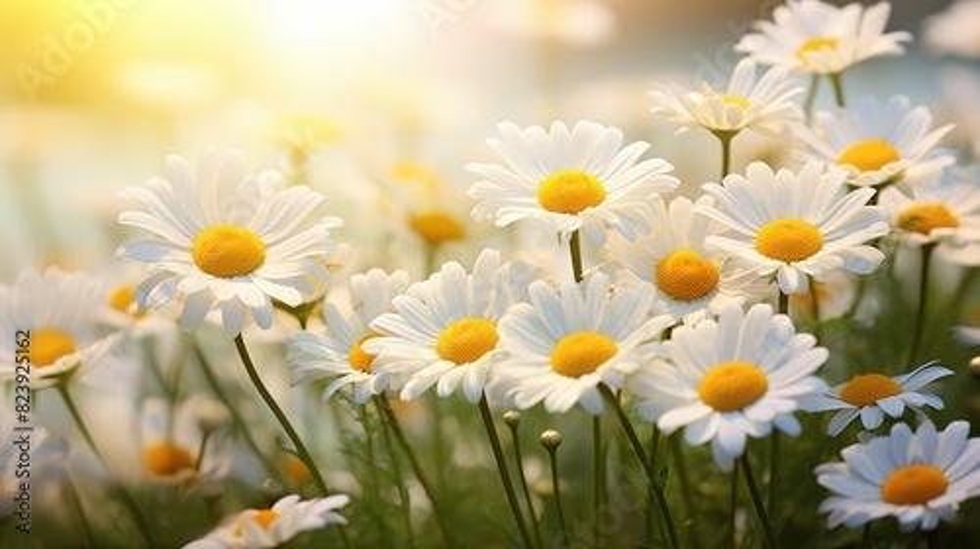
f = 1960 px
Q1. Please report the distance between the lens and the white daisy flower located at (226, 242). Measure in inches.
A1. It's 17.0 inches away.

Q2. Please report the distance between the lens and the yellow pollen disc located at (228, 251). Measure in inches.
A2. It's 16.9 inches away.

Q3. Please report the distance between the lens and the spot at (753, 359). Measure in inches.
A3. It's 15.6 inches away.

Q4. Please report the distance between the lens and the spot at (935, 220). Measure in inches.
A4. It's 19.1 inches away.

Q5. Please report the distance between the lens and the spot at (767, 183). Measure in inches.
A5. It's 17.0 inches away.

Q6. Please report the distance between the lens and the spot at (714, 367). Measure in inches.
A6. It's 15.5 inches away.

